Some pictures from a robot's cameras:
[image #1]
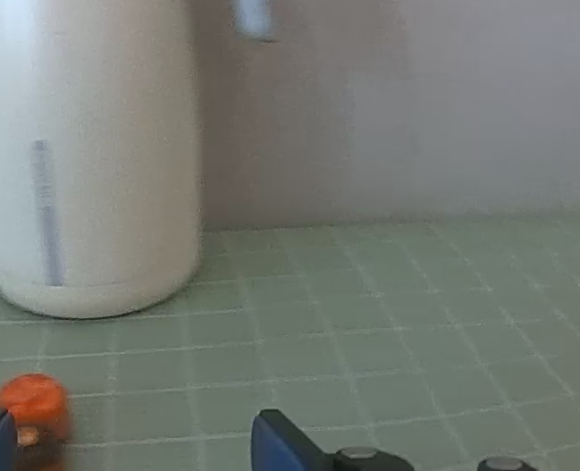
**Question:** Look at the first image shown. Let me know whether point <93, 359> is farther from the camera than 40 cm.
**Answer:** No.

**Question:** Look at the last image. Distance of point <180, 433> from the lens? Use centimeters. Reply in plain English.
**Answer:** Around 26.7 cm.

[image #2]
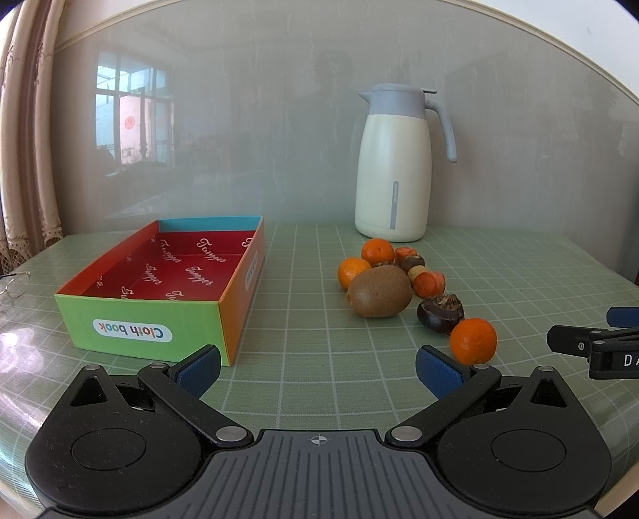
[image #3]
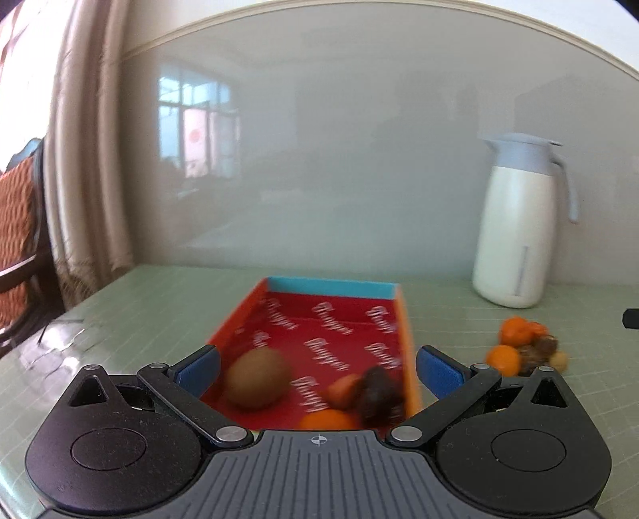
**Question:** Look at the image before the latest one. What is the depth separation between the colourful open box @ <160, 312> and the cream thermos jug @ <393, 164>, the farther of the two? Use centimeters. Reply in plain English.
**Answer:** Depth difference is 24.0 cm.

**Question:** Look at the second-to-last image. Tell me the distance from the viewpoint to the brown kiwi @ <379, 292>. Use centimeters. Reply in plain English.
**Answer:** Maybe 26.0 cm.

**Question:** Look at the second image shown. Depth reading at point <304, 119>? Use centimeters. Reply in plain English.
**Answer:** Its depth is about 51.1 cm.

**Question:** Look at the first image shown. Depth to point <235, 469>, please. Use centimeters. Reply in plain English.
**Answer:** Roughly 24.9 cm from the viewpoint.

